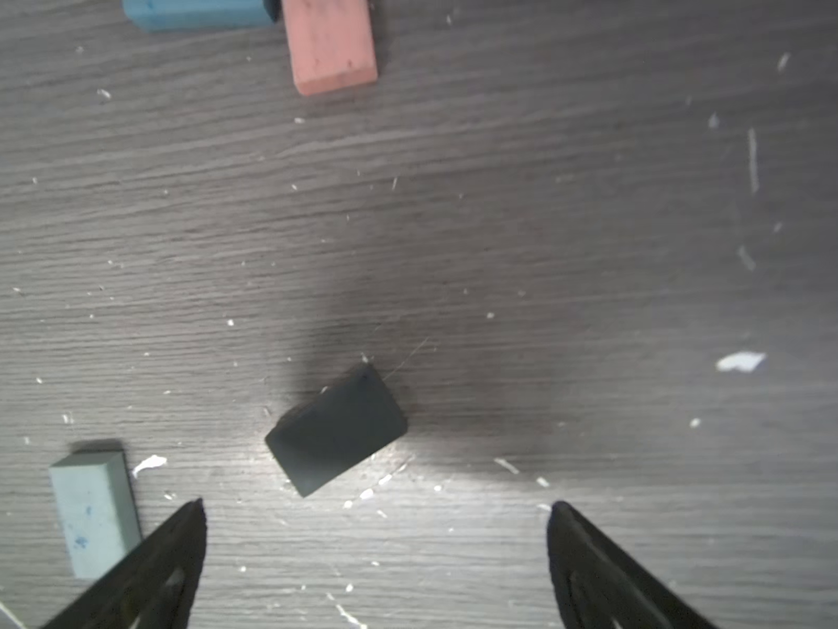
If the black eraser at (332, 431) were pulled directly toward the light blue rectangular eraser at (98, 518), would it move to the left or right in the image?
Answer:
left
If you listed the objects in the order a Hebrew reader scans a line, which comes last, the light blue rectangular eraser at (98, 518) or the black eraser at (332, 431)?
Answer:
the light blue rectangular eraser
